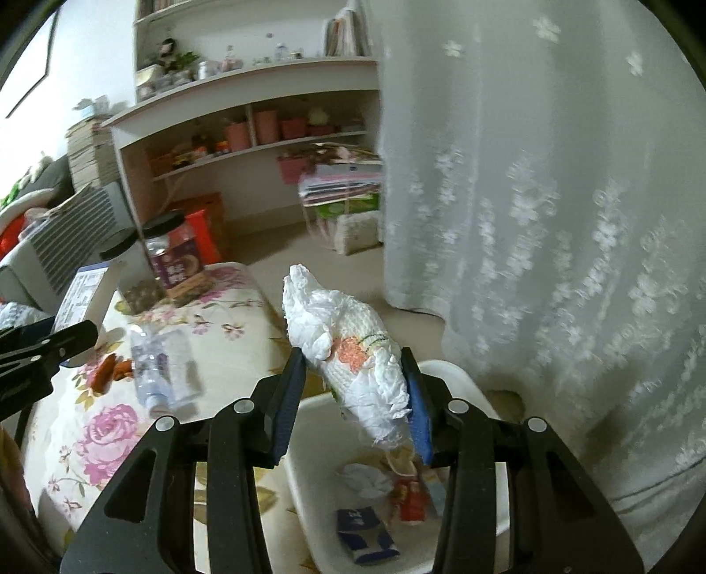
the spot at pixel [201, 180] distance to camera: 107.8 cm
the spot at pixel [586, 286] or the spot at pixel [246, 263] nearer camera: The spot at pixel [586, 286]
the spot at pixel [208, 423] vs the spot at pixel [235, 122] closest: The spot at pixel [208, 423]
depth of the spot at pixel [151, 205]: 84.9 cm
camera-to-spot at pixel [177, 265] distance: 41.5 cm
